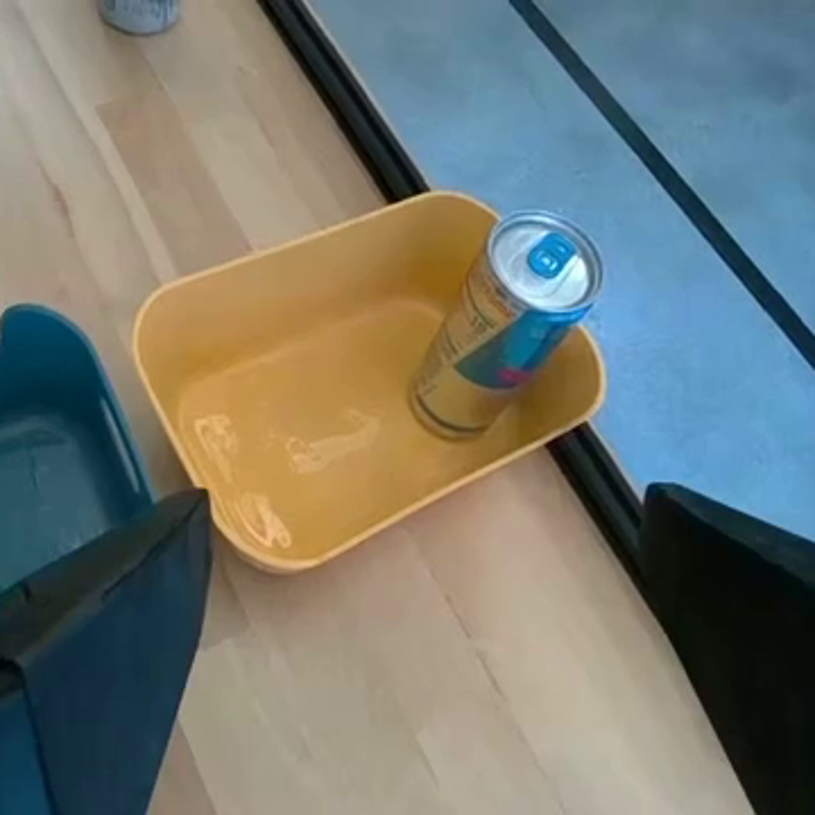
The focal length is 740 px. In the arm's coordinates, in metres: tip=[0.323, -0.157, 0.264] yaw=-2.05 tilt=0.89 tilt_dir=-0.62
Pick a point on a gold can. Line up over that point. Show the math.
Gold can: at (510, 322)
Spot straight below the gripper: (287, 730)
Error right in the image: about 0.076 m
Error up in the image: about 0.150 m
Image right, in the arm's axes = (cos(yaw), sin(yaw)) = (cos(-2.05), sin(-2.05)) = (-0.461, -0.887)
Image up, in the arm's axes = (-sin(yaw), cos(yaw)) = (0.887, -0.461)
Move = error right * image right + error up * image up = 0.076 * (-0.461, -0.887) + 0.150 * (0.887, -0.461) = (0.098, -0.137) m
New position = tip + move = (0.323, -0.157) + (0.098, -0.137) = (0.421, -0.294) m
Length of the move = sqrt(0.098^2 + (-0.137)^2) = 0.168 m
Lined up to begin with (within 0.02 m)? 0.168 >= 0.02, so no
